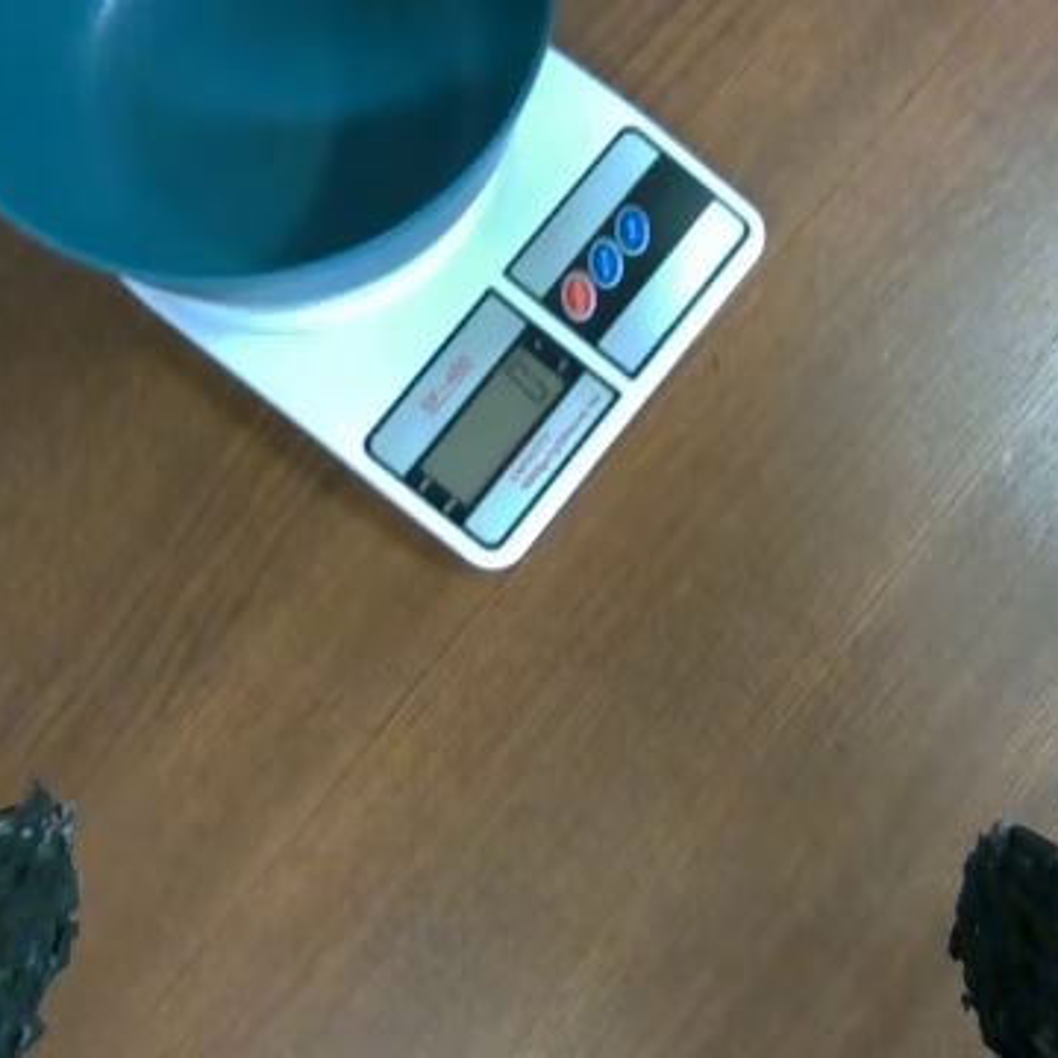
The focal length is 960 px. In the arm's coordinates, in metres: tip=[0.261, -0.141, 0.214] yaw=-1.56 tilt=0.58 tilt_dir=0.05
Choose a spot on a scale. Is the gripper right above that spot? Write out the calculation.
Scale: pixel (468, 371)
Spot straight below the gripper: (546, 715)
Gap right in the image: about -0.026 m
Gap up in the image: about 0.110 m
Image right, in the arm's axes = (cos(yaw), sin(yaw)) = (cos(-1.56), sin(-1.56)) = (0.011, -1.000)
Image up, in the arm's axes = (-sin(yaw), cos(yaw)) = (1.000, 0.011)
Move = gap right * image right + gap up * image up = -0.026 * (0.011, -1.000) + 0.110 * (1.000, 0.011) = (0.110, 0.027) m
Target = tip + move = (0.261, -0.141) + (0.110, 0.027) = (0.371, -0.114) m
Length of the move = sqrt(0.110^2 + 0.027^2) = 0.113 m
Lined up (within 0.02 m)? 0.113 >= 0.02, so no
